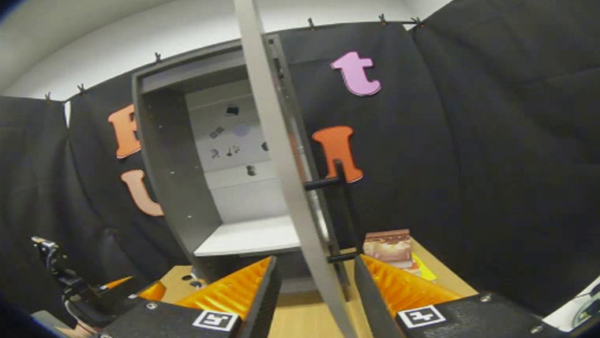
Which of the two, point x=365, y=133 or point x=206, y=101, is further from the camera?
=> When point x=365, y=133 and point x=206, y=101 are compared by camera distance, the farther is point x=365, y=133.
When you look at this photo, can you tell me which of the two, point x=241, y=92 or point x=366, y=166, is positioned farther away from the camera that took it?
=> Between point x=241, y=92 and point x=366, y=166, the greater distance from the camera belongs to point x=366, y=166.
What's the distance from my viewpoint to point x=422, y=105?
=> Along the camera's viewing axis, point x=422, y=105 is 12.0 inches out.
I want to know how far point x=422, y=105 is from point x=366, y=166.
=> The straight-line distance between point x=422, y=105 and point x=366, y=166 is 4.9 inches.
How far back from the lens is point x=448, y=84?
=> Along the camera's viewing axis, point x=448, y=84 is 11.0 inches out.
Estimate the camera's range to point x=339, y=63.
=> The scene depth at point x=339, y=63 is 11.8 inches.
